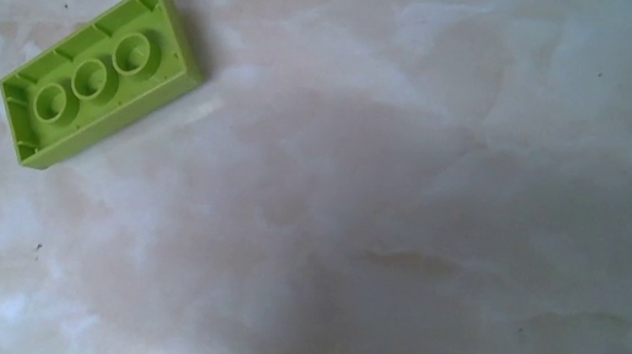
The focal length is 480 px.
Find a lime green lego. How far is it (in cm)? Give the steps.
Pixel: (125, 64)
Opposite edges: (70, 36), (122, 126)
Size in the image = sqrt((122 - 70)**2 + (126 - 36)**2) = 104 px
Actual size ~ 3.3 cm
Depth = focal length * actual size / size in the image = 480 * 3.3 / 104 = 15.2 cm
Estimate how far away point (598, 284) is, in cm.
10.6
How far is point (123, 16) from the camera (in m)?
0.146
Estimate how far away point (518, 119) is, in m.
0.115
